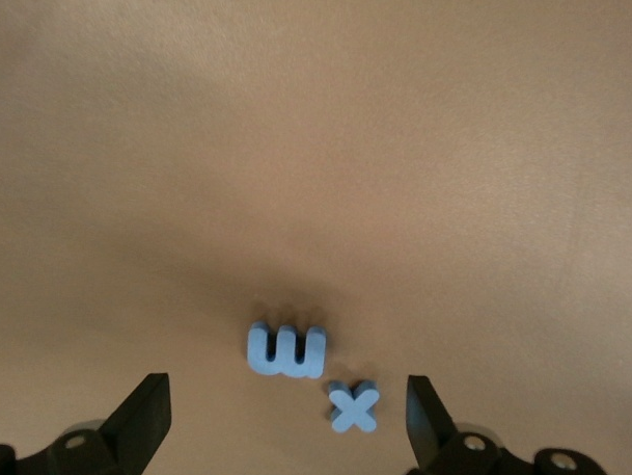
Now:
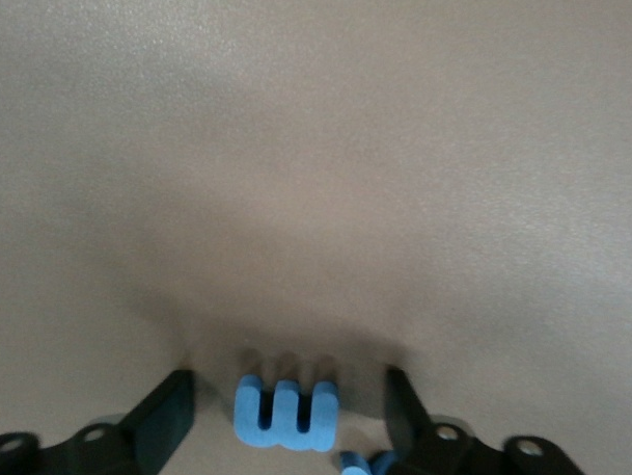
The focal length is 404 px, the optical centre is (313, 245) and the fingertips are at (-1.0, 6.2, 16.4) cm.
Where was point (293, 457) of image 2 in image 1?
[292, 382]
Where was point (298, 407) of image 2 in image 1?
[295, 345]
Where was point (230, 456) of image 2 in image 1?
[244, 381]
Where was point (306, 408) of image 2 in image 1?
[301, 346]
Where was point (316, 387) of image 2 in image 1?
[309, 330]
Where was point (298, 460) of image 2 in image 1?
[296, 385]
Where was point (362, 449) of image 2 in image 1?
[345, 378]
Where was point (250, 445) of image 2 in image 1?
[259, 373]
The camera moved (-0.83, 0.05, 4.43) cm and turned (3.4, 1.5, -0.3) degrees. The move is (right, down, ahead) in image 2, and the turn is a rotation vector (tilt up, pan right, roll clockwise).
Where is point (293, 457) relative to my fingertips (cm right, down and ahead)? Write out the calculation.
In image 1: (292, 382)
Lens distortion: small
Without the rotation = (292, 382) rotated by (-3.4, -1.5, 0.3) degrees = (280, 409)
Shift in y = 409 - 457 = -48 px
Pixels from centre = 409 - 245 = 164 px
Depth = (focal length × move down - pixels from centre × move ahead) / shift = (404 × 0.05 - 164 × 4.43) / (-48) = (20.2 - 726.52) / (-48) = -706.32 / (-48) = 14.7 cm
Right of the camera = (x - centre x) × depth / focal length = (293 - 313) × 14.7 / 404 = -0.7 cm
Down from the camera = (y - centre y) × depth / focal length = (457 - 245) × 14.7 / 404 = 7.7 cm
Offset = (right, down, depth) - fingertips = (-0.7, 7.7, 14.7) - (-1.0, 6.2, 16.4) = (0.3, 1.5, -1.7) cm
Between the fingers? maybe
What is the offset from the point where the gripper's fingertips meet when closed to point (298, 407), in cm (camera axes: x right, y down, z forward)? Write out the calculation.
In image 1: (295, 345)
Lens distortion: small
Without the rotation = (295, 345) rotated by (-3.4, -1.5, 0.3) degrees = (283, 371)
Shift in y = 371 - 407 = -36 px
Pixels from centre = 371 - 245 = 126 px
Depth = (focal length × move down - pixels from centre × move ahead) / shift = (404 × 0.05 - 126 × 4.43) / (-36) = (20.2 - 558.18) / (-36) = -537.98 / (-36) = 14.9 cm
Right of the camera = (x - centre x) × depth / focal length = (298 - 313) × 14.9 / 404 = -0.6 cm
Down from the camera = (y - centre y) × depth / focal length = (407 - 245) × 14.9 / 404 = 6.0 cm
Offset = (right, down, depth) - fingertips = (-0.6, 6.0, 14.9) - (-1.0, 6.2, 16.4) = (0.4, -0.2, -1.5) cm
Between the fingers? yes
